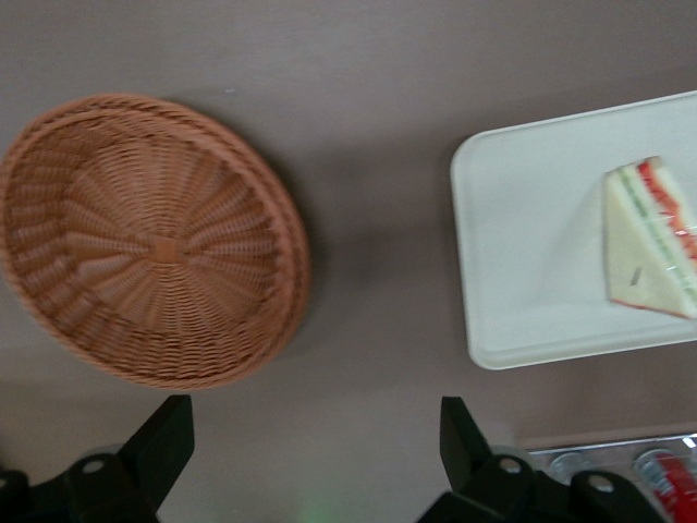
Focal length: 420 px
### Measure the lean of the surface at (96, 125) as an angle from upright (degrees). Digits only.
32

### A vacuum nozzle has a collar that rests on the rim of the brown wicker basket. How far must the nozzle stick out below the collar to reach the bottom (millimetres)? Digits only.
46

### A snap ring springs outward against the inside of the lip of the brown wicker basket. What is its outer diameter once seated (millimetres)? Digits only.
272

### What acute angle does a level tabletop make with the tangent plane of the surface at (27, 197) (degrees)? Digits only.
60

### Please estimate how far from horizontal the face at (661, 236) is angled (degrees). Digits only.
47

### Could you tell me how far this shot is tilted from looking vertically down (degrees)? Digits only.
23

